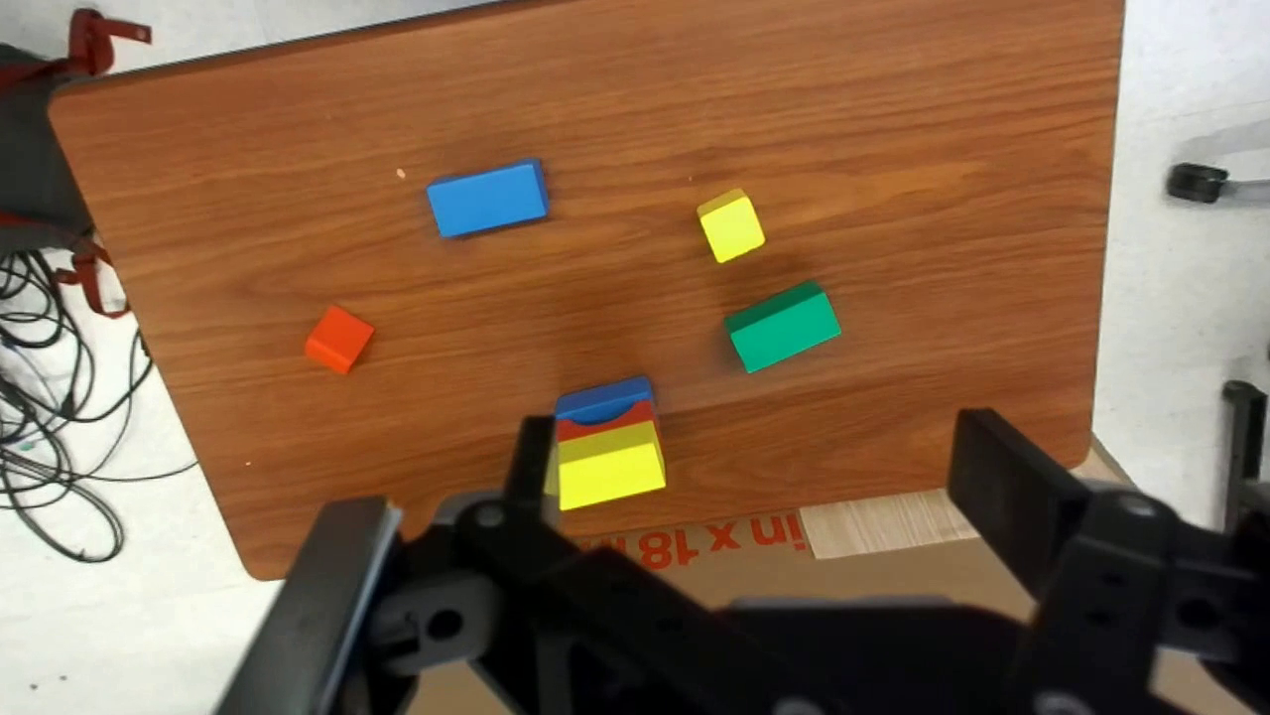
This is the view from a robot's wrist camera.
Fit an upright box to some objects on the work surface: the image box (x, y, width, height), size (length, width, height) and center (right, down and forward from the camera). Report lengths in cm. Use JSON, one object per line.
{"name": "green block", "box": [724, 281, 117, 92], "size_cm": [5.9, 3.2, 2.9], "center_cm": [8.7, -2.0, 43.7]}

